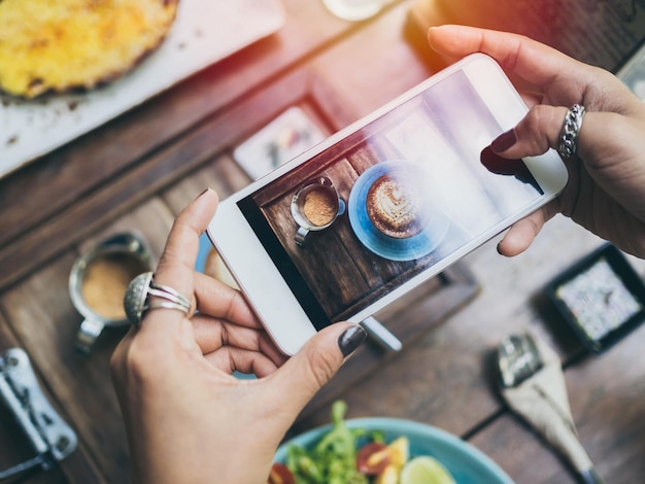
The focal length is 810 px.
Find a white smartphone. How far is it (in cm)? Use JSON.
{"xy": [380, 205], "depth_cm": 33.6}
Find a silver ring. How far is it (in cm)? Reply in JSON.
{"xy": [143, 295], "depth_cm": 30.8}
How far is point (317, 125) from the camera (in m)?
0.39
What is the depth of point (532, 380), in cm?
39.0
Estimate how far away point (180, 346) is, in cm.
30.3
